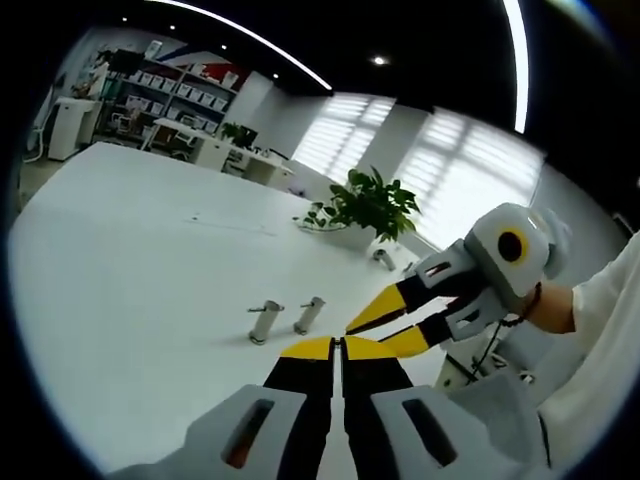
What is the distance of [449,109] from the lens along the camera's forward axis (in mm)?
2262

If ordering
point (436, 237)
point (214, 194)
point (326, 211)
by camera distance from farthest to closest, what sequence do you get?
point (436, 237) → point (326, 211) → point (214, 194)

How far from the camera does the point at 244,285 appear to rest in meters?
0.334

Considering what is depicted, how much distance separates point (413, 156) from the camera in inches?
101.75

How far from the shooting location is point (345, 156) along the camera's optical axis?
10.830ft

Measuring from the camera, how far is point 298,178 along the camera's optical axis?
3.816m

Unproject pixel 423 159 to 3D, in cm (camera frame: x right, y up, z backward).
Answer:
(119.2, 113.5, -250.1)

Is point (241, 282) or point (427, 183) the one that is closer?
point (241, 282)

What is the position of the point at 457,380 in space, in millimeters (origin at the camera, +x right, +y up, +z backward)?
(1257, -1398, -1555)

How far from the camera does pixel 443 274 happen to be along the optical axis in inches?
6.02

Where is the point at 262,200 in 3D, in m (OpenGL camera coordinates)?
(-0.312, 0.188, -0.865)

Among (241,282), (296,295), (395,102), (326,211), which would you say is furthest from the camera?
(395,102)

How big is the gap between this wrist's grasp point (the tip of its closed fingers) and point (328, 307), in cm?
30.9

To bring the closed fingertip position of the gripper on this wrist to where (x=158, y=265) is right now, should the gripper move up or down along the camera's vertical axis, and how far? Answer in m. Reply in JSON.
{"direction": "up", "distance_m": 0.025}

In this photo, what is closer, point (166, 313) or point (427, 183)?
point (166, 313)

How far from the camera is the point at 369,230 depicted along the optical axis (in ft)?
2.925

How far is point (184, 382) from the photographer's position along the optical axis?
13.5 centimetres

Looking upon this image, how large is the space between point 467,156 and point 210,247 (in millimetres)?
2867

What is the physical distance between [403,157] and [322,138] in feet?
5.818

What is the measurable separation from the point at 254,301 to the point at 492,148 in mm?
2985

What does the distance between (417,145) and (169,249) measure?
3034 millimetres

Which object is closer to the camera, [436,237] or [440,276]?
[440,276]

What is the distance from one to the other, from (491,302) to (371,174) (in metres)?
2.975

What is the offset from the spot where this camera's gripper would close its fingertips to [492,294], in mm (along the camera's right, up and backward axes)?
(128, 16, -21)

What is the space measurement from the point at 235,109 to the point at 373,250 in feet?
16.245

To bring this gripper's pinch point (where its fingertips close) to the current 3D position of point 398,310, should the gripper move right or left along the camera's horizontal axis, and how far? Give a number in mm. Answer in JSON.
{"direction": "right", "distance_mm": 42}

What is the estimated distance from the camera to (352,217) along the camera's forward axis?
844 mm
